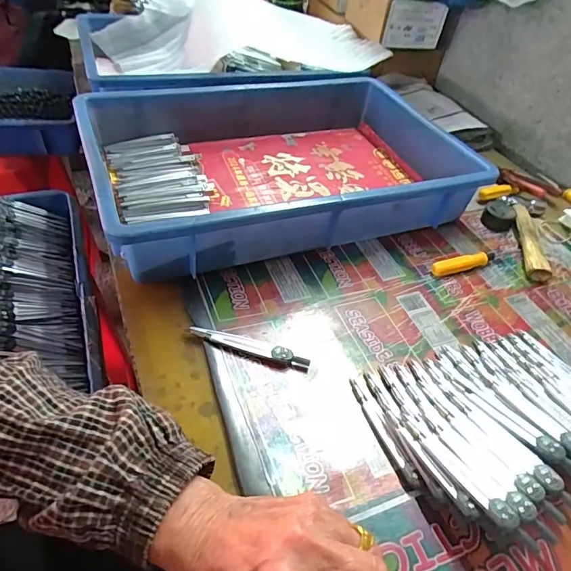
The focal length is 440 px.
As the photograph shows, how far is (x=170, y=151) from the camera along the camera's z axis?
0.575m

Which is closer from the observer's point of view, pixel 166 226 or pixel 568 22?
pixel 166 226

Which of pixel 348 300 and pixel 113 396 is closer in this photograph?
pixel 113 396

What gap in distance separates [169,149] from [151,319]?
11.03 inches

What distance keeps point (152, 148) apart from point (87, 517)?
0.461 m

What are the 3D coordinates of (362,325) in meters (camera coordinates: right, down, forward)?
(0.074, 0.038, 0.420)

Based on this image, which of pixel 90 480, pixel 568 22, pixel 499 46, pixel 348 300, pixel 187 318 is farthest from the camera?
pixel 499 46

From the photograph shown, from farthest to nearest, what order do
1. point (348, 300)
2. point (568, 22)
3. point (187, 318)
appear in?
point (568, 22), point (348, 300), point (187, 318)

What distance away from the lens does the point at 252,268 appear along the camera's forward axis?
0.457 metres

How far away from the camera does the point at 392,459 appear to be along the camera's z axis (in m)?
0.324

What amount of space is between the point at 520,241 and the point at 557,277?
0.195 feet

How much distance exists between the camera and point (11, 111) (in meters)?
0.914

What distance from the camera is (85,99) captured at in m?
0.519

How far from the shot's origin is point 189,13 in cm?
75.4

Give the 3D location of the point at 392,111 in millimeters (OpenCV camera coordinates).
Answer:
(159, -257, 646)

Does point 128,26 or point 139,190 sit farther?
point 128,26

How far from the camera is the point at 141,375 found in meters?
0.356

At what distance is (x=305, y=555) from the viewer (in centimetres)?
20.8

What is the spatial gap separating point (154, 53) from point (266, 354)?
64.9 centimetres

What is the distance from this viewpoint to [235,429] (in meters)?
0.327

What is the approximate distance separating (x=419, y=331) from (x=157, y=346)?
0.800ft

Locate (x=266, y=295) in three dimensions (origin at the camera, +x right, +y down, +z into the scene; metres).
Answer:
(-0.019, 0.010, 0.434)

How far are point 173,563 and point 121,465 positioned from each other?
0.060 m
